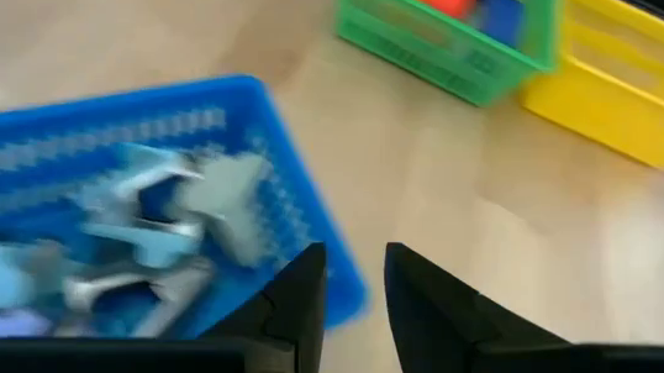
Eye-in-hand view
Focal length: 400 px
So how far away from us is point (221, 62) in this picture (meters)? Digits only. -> 0.252
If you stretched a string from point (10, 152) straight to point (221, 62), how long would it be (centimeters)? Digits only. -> 13.7
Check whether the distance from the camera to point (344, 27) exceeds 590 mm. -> no
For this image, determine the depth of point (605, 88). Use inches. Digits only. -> 10.8
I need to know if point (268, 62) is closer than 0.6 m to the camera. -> yes
